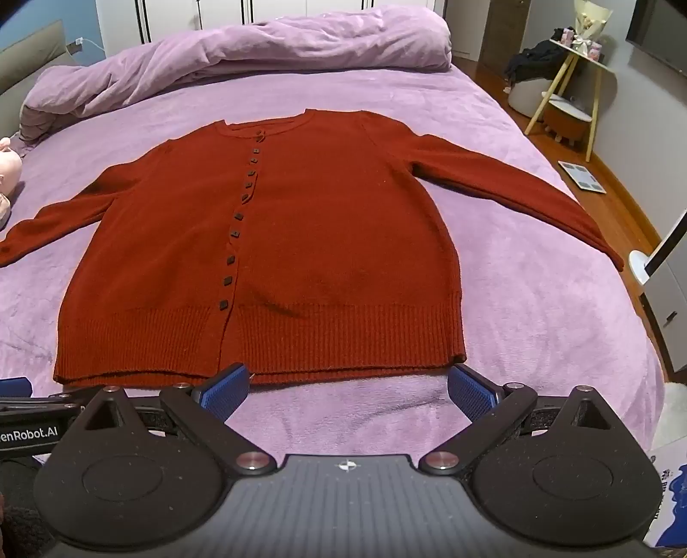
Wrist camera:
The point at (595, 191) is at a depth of 137 cm.
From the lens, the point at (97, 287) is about 30 cm away.
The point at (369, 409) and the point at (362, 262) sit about 15 cm from each other.
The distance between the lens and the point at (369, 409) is 26 cm.
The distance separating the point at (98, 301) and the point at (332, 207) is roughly 31 cm.
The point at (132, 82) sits 69 cm from the camera.
